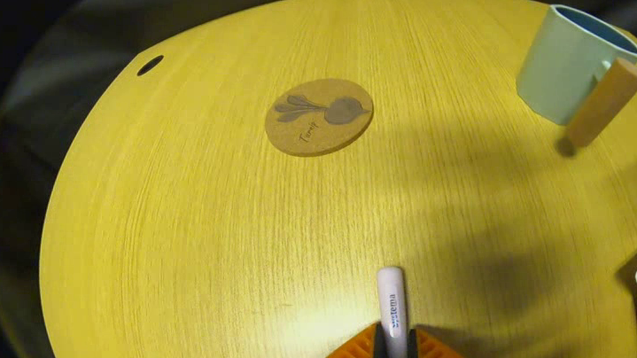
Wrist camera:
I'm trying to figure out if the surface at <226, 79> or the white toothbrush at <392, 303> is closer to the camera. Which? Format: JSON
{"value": "white toothbrush at <392, 303>"}

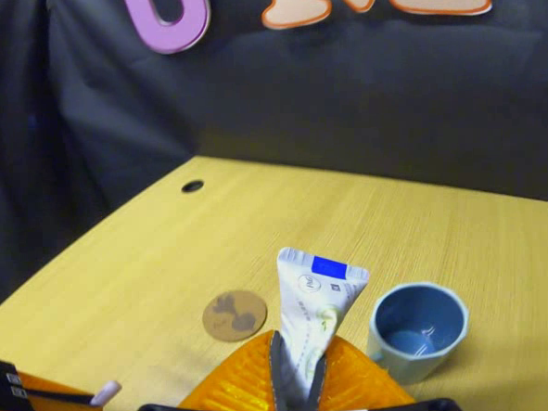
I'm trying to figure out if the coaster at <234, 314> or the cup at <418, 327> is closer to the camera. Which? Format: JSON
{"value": "cup"}

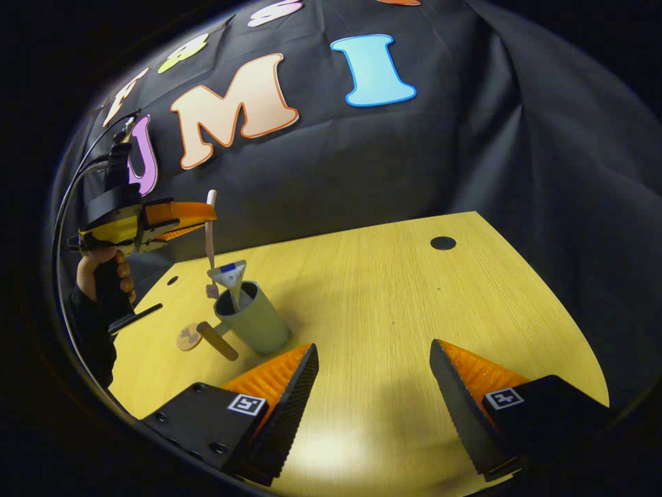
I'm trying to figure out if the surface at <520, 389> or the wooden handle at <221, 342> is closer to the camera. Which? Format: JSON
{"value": "surface at <520, 389>"}

